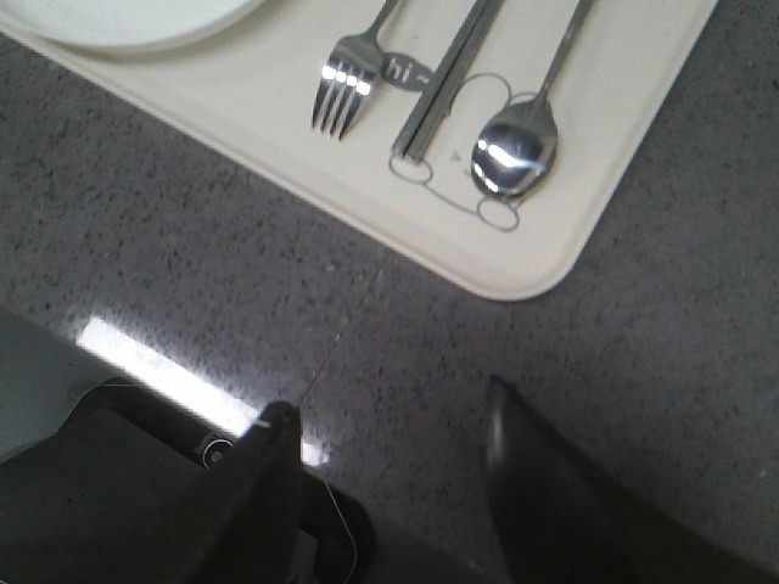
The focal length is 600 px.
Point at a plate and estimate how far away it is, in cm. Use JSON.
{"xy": [93, 24], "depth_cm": 29.4}
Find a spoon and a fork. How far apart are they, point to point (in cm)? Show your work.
Spoon: pixel (515, 149), depth ~ 27.8 cm
Fork: pixel (353, 67), depth ~ 28.3 cm
Offset across the image ~ 8.5 cm
Depth offset = 28.3 - 27.8 = 0.5 cm
Distance = sqrt(offset across the image**2 + depth offset**2) = sqrt(8.5**2 + 0.5**2) = 8.5 cm
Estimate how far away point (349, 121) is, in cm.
28.7
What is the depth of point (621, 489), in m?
0.079
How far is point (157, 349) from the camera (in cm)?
26.6
